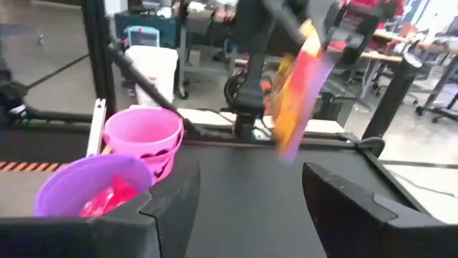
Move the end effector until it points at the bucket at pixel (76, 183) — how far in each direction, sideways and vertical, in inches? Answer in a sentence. Move the gripper 9.9 inches left and 5.8 inches down.
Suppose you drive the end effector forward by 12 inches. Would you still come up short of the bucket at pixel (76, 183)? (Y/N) N.
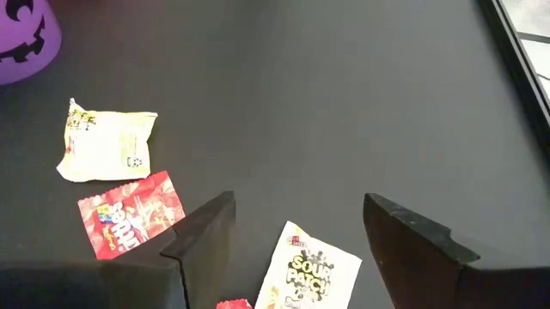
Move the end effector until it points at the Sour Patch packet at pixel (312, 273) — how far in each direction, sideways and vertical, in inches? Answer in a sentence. Move the gripper 0.7 inches right and 4.7 inches down.
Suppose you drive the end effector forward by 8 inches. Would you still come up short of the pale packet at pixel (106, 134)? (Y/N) N.
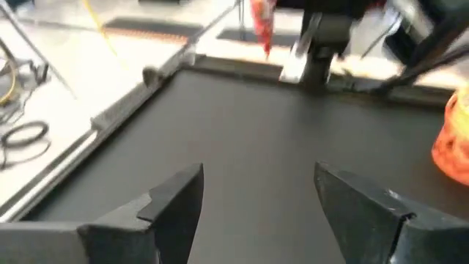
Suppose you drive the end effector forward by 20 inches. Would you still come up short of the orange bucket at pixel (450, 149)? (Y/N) N.
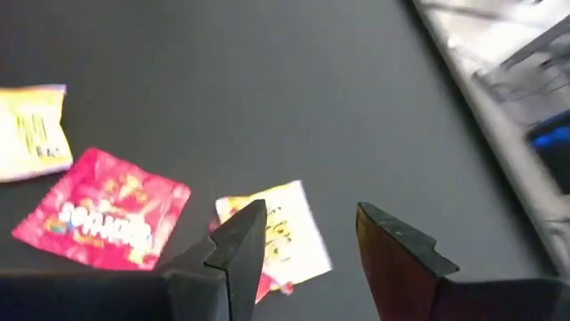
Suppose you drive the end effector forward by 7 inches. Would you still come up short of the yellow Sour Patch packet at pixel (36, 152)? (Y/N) N.
